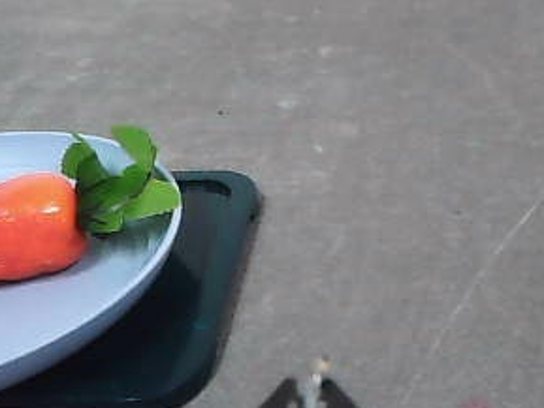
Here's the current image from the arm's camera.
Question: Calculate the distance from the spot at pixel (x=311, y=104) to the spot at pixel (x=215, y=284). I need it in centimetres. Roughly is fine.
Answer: It comes to 19 centimetres.

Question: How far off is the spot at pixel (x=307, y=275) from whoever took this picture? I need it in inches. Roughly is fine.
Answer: 14 inches or so.

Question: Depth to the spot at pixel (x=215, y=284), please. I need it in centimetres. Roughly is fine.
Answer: About 34 centimetres from the camera.

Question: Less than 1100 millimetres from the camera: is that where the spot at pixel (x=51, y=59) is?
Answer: Yes

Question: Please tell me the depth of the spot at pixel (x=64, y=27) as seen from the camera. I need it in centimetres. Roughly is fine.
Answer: The spot at pixel (x=64, y=27) sits about 66 centimetres away.

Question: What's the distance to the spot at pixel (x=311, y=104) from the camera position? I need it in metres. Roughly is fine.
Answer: I'd estimate 0.50 metres.

